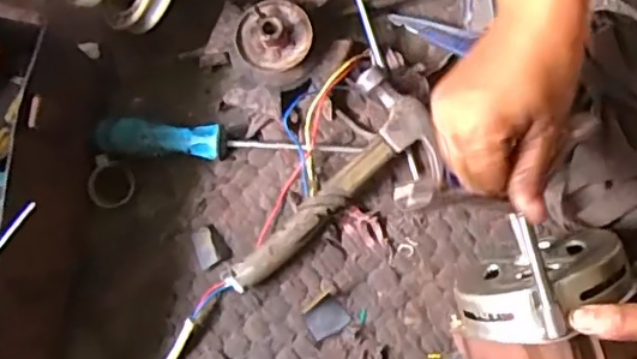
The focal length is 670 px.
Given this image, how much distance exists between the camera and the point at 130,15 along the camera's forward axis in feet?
1.765

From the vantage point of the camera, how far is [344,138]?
558 mm

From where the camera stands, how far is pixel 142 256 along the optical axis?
0.568 metres

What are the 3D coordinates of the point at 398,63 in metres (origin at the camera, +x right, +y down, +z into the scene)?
(0.067, -0.097, 0.561)

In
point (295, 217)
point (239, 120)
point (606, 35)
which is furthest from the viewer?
point (239, 120)

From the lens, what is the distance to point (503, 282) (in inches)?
16.81

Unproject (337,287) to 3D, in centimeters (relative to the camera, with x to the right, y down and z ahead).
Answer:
(1.5, 8.6, 53.4)

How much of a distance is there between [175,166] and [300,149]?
109mm

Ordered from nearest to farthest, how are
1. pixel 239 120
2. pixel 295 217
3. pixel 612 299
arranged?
1. pixel 612 299
2. pixel 295 217
3. pixel 239 120

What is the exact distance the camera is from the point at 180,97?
0.591 metres

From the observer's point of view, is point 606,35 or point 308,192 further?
point 308,192

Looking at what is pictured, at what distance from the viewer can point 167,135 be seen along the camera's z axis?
54.6 centimetres

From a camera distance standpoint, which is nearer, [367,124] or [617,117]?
[617,117]

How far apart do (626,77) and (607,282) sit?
154 mm

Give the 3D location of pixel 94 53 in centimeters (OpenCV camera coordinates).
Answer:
(-19.6, -11.0, 59.2)

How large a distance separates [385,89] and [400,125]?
0.031 m

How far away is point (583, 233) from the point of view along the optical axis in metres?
0.465

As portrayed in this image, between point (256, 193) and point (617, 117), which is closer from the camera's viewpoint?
point (617, 117)

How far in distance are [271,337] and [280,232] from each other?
3.26 inches

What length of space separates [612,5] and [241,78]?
1.089 ft

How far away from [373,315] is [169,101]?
0.254m

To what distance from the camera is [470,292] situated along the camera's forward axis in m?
0.434

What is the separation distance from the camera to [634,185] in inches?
18.40
